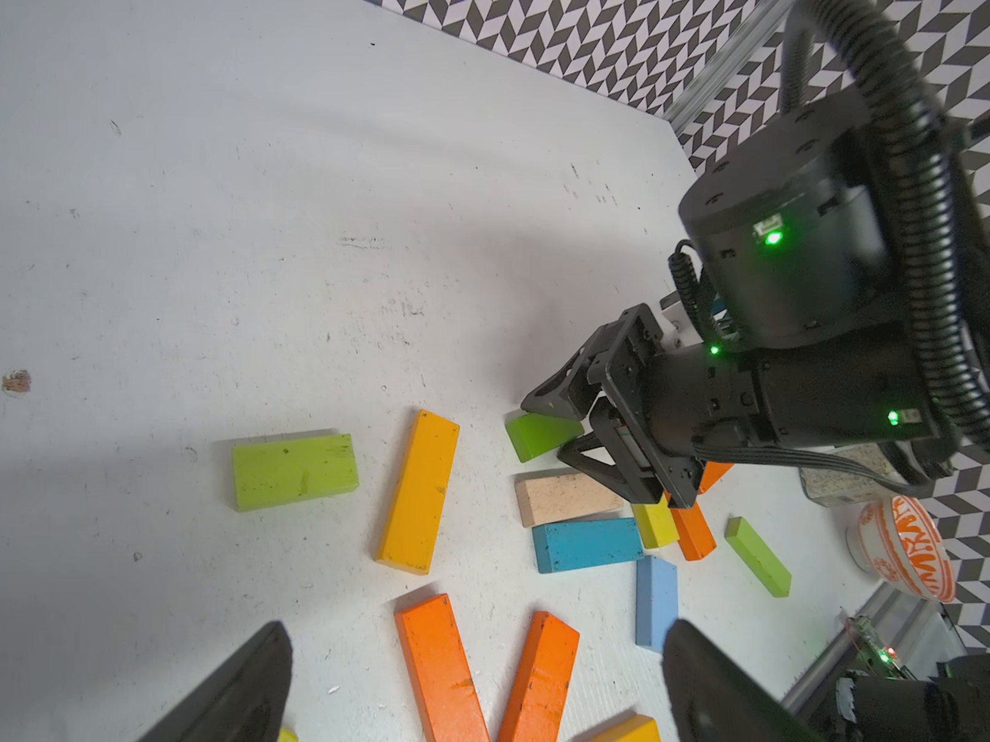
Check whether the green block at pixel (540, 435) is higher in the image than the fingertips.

Yes.

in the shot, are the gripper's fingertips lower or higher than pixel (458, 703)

Higher.

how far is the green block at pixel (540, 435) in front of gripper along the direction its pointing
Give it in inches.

7.8 in.

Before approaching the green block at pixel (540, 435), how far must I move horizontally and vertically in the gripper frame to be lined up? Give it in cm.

Right 6.4 cm, down 7.7 cm.

